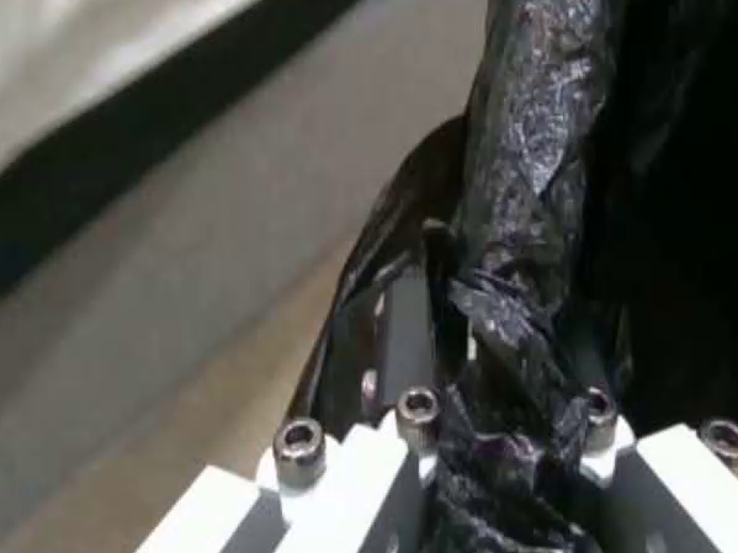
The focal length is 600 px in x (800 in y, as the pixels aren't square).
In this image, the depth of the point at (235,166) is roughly 52 centimetres.
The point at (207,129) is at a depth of 48 centimetres.
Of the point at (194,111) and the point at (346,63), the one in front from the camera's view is the point at (194,111).
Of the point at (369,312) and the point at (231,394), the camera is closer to the point at (369,312).
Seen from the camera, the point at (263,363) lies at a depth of 58 centimetres.
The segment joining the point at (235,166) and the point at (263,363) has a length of 14 centimetres.
